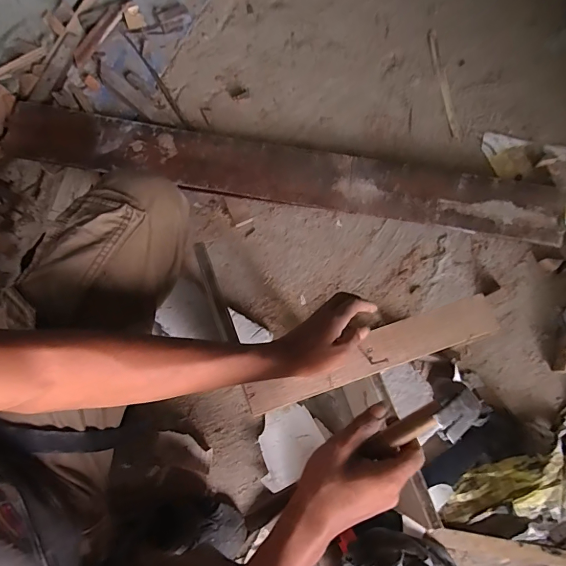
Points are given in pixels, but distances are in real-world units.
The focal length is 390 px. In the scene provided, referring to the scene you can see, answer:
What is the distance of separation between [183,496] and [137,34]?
37.44 inches

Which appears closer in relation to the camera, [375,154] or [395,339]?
[395,339]

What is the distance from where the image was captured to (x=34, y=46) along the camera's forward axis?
81.8cm

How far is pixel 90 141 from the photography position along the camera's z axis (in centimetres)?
75.3

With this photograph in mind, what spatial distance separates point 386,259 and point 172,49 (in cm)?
65.1

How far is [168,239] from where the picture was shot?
0.495 meters

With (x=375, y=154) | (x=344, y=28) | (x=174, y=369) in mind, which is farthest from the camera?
(x=344, y=28)

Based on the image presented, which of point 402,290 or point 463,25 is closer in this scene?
point 402,290

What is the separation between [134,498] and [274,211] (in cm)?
59.3

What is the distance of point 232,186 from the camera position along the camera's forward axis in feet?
2.492

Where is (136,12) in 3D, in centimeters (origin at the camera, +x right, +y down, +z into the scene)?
(-32.1, -58.3, 88.8)

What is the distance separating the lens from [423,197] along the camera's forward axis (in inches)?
31.12

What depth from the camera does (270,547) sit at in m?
0.319

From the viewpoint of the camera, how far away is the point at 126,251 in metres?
0.452

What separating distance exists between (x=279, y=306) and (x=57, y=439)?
0.447 metres

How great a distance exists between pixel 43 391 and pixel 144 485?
43.4 centimetres

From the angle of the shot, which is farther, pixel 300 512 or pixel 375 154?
pixel 375 154

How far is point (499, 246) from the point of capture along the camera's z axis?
32.28 inches

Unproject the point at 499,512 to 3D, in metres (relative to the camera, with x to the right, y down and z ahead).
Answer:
(0.352, 0.377, 0.642)

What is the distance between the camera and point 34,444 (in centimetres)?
37.8

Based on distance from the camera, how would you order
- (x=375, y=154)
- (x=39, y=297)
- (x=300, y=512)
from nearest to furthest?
(x=300, y=512) → (x=39, y=297) → (x=375, y=154)

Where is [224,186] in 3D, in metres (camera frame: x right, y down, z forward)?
(-0.113, -0.178, 0.756)

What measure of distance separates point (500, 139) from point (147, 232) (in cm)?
78.2
